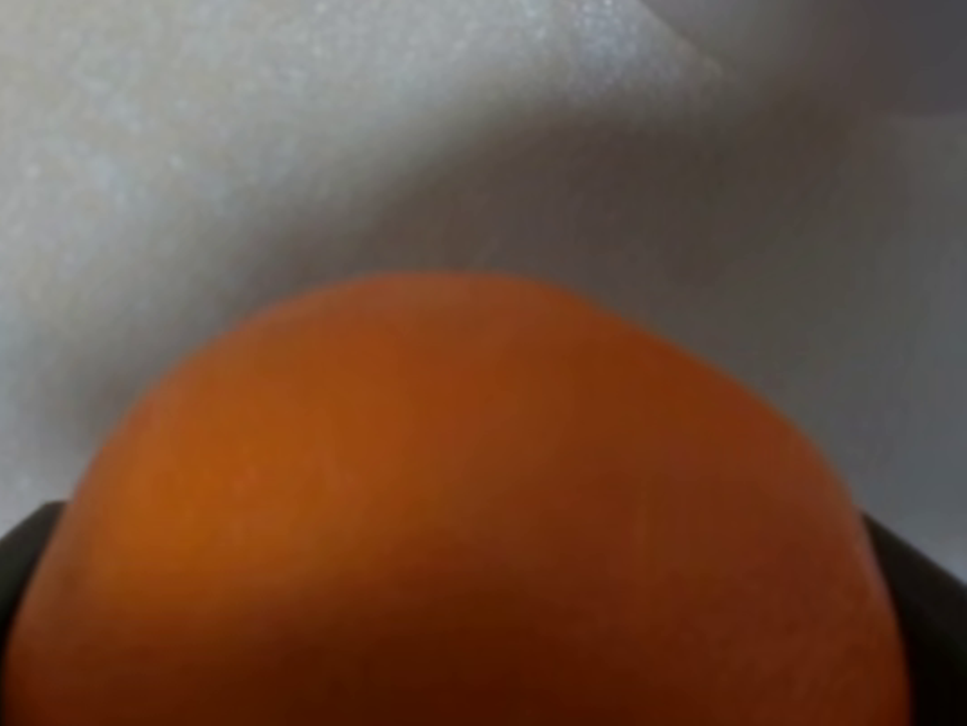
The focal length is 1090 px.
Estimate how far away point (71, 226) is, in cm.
14.2
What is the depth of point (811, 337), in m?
0.153
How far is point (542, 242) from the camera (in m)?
0.149
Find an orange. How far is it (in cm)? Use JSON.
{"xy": [445, 501], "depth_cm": 7.2}
